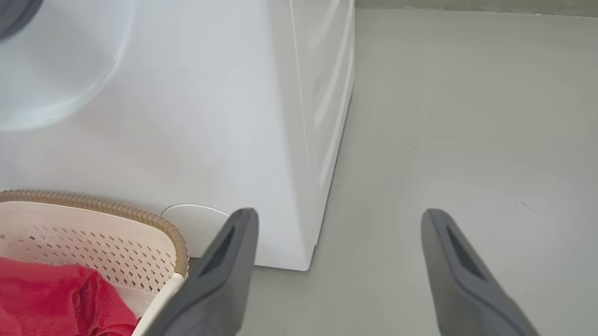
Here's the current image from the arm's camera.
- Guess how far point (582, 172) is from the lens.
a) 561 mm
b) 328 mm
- a)
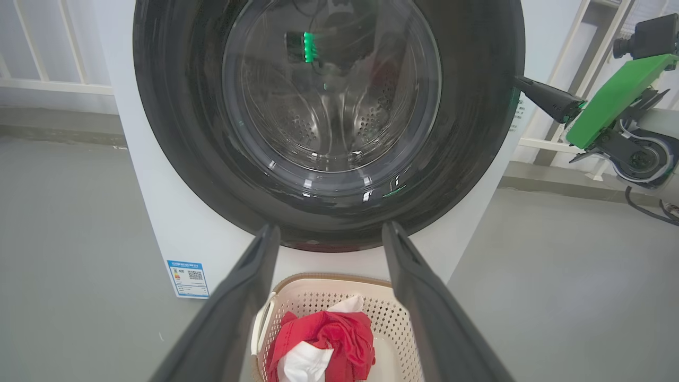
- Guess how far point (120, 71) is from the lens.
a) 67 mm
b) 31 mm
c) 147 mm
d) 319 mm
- d)
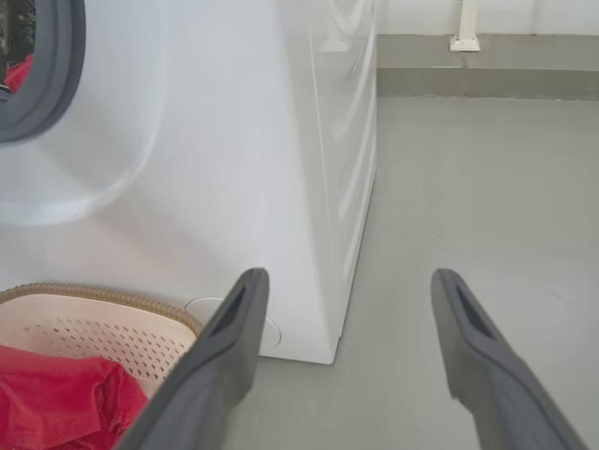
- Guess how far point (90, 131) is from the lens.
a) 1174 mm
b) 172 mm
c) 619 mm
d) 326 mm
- d)
